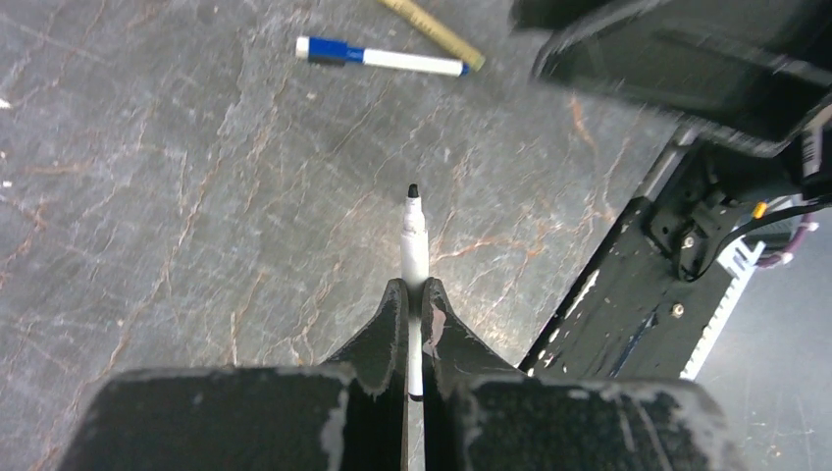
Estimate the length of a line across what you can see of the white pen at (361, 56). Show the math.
Physical span ≈ 11.5 cm
Edge pixels: (297, 47), (467, 71)
Span in pixels = √((467 - 297)² + (71 - 47)²) = 172 px
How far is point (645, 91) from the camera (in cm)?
13.2
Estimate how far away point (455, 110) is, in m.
0.296
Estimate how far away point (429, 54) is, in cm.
29.3
